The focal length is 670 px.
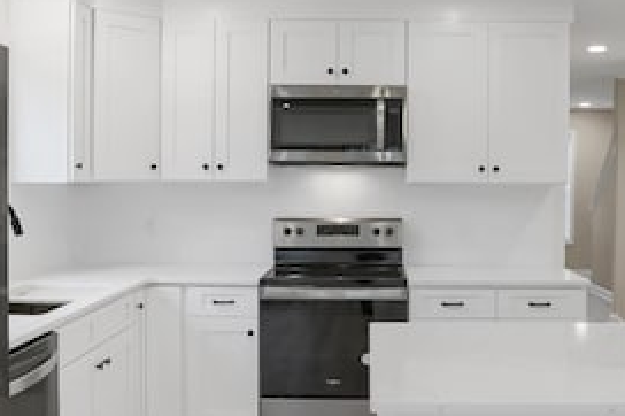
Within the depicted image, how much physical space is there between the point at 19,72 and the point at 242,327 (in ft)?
5.91

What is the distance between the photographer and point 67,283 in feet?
12.0

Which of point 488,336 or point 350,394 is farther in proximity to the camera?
point 350,394

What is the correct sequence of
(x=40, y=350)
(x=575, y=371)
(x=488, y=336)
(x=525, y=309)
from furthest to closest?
1. (x=525, y=309)
2. (x=40, y=350)
3. (x=488, y=336)
4. (x=575, y=371)

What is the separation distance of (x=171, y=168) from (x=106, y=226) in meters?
0.71

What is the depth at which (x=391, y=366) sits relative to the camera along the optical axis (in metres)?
1.85

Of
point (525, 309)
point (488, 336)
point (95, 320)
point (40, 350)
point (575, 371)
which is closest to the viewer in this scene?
point (575, 371)

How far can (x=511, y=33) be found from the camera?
392 centimetres

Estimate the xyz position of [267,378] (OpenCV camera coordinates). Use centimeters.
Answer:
(-23, 93, 378)

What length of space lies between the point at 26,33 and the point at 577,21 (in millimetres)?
3341

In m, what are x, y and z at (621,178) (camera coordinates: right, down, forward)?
(3.14, -0.30, 6.53)

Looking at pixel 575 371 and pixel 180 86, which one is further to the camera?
pixel 180 86

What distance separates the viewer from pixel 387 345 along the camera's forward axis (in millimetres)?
2071

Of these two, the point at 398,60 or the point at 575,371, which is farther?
the point at 398,60

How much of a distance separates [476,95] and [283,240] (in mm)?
1493

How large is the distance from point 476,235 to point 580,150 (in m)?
5.17

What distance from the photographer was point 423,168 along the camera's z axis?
403 centimetres

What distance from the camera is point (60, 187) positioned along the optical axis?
4293 mm

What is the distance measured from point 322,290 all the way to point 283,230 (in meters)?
0.69

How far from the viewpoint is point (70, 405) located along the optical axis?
299cm

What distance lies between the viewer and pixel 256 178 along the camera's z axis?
4.12m

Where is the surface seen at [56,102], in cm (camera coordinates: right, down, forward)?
(-134, -57, 370)

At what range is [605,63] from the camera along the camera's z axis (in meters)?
5.67
